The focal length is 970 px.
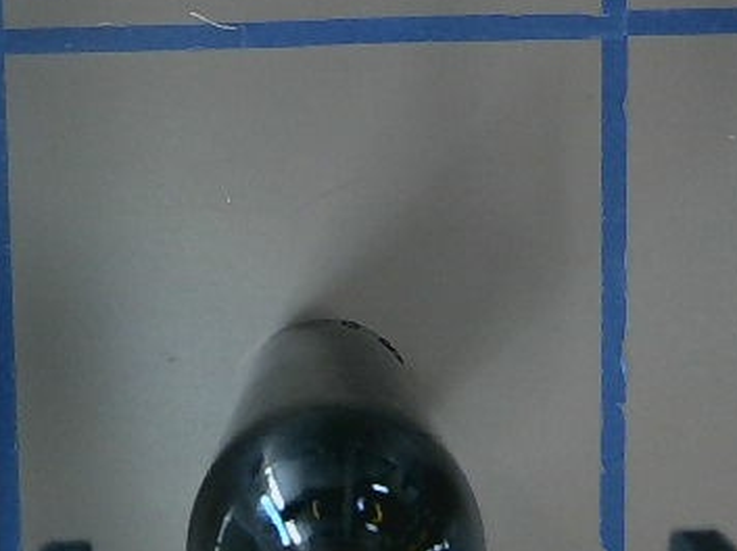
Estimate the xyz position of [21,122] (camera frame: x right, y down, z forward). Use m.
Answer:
(-0.136, -0.060, 0.368)

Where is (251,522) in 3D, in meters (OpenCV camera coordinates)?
(-0.027, 0.056, 0.224)

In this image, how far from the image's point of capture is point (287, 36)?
36.8 centimetres

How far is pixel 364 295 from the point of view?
0.384 m

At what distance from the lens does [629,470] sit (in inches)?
15.68

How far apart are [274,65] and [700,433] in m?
0.223

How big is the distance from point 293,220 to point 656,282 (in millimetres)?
145

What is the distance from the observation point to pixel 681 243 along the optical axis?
0.387 m

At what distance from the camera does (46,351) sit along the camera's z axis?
15.01 inches

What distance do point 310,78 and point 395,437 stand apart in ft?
0.592

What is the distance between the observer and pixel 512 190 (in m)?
0.381

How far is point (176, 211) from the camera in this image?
37.6 cm

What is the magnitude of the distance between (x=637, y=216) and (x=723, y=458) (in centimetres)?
10.3

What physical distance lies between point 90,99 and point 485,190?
159 millimetres

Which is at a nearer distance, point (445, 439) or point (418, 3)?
point (418, 3)

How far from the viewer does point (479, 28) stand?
0.371 m

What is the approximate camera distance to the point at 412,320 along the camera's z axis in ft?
1.266

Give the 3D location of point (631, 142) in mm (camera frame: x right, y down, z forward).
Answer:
(102, -52, 380)

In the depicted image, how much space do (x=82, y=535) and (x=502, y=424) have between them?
174 millimetres
